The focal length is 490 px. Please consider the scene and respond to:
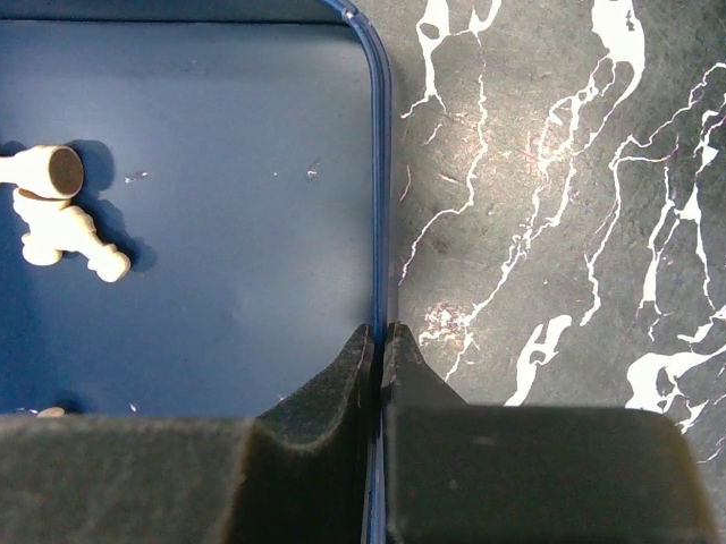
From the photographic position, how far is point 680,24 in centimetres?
15.6

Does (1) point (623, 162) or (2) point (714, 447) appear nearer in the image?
(1) point (623, 162)

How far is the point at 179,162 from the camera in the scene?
17.9 centimetres

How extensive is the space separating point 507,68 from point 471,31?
17 millimetres

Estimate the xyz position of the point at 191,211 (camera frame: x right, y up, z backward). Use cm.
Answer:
(-6.2, 2.2, -18.4)

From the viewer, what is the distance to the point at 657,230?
17.8 centimetres

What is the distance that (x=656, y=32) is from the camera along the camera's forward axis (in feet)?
0.518

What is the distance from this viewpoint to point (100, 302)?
20.0cm

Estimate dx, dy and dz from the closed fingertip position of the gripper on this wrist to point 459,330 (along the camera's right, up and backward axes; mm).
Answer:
(34, -4, -47)

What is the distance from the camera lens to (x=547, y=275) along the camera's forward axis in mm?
187

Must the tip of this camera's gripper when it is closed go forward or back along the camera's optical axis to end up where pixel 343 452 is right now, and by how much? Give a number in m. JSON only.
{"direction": "back", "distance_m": 0.084}

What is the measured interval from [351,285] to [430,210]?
1.60 inches

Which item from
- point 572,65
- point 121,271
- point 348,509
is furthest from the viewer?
point 121,271

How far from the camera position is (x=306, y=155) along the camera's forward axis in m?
0.172

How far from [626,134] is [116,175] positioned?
0.183 m

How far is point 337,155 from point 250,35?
0.152 feet

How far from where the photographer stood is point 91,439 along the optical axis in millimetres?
34

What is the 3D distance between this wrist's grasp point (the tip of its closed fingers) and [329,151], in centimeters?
6.7

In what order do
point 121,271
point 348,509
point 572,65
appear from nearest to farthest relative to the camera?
point 348,509
point 572,65
point 121,271

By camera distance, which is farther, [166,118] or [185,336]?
[185,336]

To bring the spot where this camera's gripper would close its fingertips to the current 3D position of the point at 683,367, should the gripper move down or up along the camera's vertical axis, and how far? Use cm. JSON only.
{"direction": "down", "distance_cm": 2.1}

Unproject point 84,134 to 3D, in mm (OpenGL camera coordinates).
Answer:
(-96, 48, -180)

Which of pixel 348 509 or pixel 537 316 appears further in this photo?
pixel 537 316

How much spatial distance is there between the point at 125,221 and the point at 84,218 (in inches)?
0.51

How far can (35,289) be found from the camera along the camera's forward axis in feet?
0.662

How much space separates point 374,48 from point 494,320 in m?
0.111

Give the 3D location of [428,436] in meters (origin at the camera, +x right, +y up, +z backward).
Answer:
(0.004, -0.011, -0.033)
